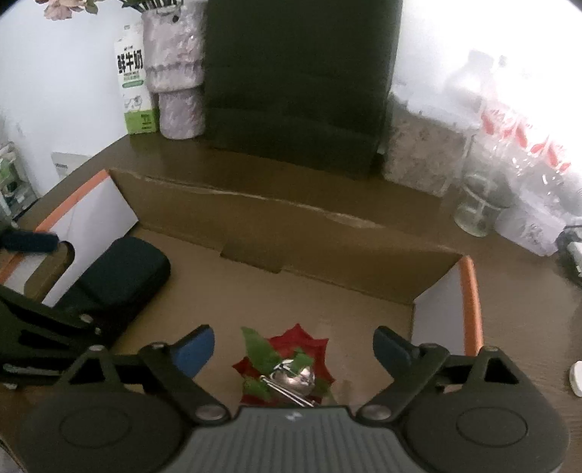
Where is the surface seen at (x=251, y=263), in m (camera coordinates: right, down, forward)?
(-0.035, 0.024, 0.248)

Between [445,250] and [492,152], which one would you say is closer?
[445,250]

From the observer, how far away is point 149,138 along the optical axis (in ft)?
1.52

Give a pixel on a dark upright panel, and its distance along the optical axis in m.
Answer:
(298, 71), 0.307 m

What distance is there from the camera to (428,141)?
305 mm

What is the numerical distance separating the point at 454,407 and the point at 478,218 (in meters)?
0.33

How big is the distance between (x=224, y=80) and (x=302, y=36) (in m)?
0.13

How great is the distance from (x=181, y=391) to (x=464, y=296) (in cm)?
16.5

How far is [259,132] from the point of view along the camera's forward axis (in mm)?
382

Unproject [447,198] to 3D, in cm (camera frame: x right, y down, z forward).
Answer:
(21.3, -5.6, 34.4)

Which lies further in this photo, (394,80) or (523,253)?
(394,80)

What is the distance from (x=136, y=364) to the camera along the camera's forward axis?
0.235 feet

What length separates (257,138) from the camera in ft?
1.28

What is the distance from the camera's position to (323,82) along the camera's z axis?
0.997ft

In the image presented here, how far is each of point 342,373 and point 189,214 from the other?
0.601 ft

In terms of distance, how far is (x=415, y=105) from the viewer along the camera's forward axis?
28.0 cm

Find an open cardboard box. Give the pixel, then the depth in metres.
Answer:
(279,223), 0.214 metres

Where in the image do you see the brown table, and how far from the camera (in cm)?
(522, 304), 22.6 cm

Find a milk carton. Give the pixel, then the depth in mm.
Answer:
(135, 87), 417 mm

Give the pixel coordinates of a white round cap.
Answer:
[581,378]

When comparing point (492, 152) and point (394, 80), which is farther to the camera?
point (394, 80)

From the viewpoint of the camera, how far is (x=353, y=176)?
37.1 cm
